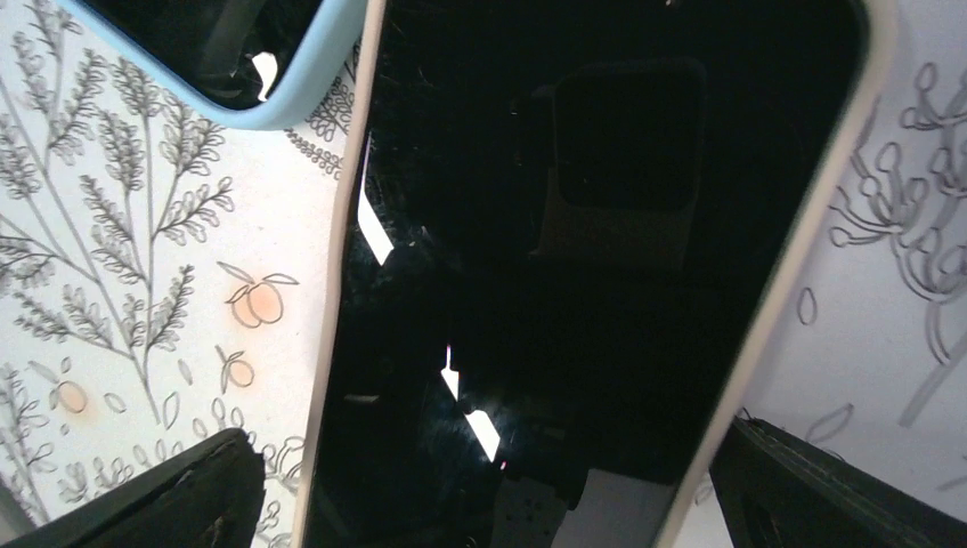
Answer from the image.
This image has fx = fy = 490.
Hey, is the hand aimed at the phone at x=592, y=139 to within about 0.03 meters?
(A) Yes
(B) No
B
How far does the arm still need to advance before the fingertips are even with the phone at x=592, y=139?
0.6 inches
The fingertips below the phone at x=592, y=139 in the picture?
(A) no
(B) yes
B
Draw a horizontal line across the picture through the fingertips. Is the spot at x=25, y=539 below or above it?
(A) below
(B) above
A
